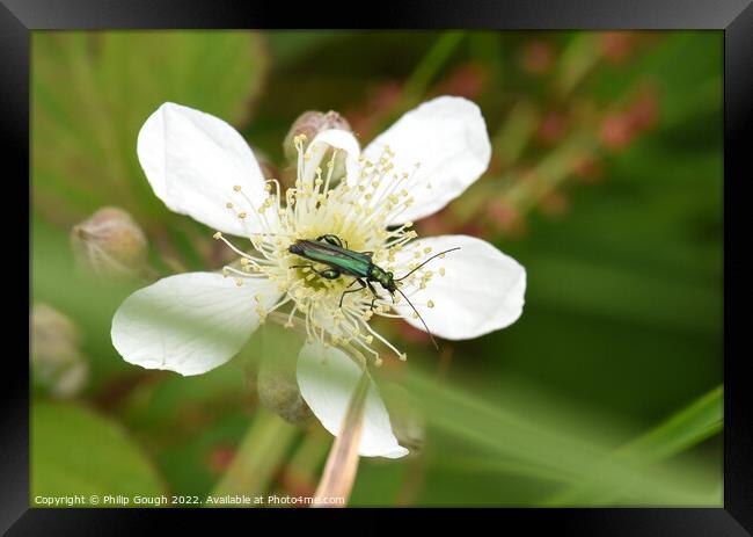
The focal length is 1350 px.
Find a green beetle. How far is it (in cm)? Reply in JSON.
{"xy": [352, 267], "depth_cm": 10.2}
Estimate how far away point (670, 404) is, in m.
0.12
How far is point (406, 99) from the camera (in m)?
0.13
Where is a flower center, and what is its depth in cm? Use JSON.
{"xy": [333, 223], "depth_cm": 10.6}
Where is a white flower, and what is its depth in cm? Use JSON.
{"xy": [316, 211], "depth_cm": 10.6}
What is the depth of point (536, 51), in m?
0.13
